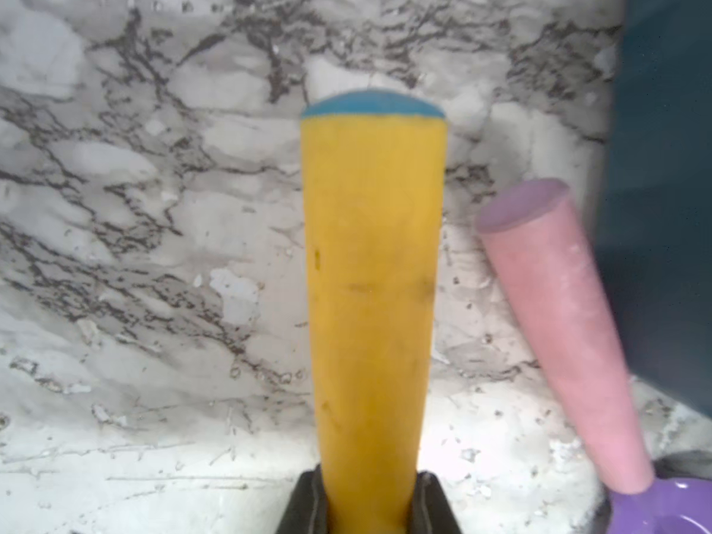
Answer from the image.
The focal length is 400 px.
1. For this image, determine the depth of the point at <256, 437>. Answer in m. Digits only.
0.126
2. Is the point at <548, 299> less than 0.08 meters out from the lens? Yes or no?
no
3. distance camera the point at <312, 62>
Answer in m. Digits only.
0.121
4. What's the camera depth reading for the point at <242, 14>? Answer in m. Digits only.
0.117
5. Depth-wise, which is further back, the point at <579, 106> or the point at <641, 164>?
point at <579, 106>
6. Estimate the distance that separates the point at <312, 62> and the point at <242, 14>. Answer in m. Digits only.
0.023
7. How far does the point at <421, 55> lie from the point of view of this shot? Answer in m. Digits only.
0.125
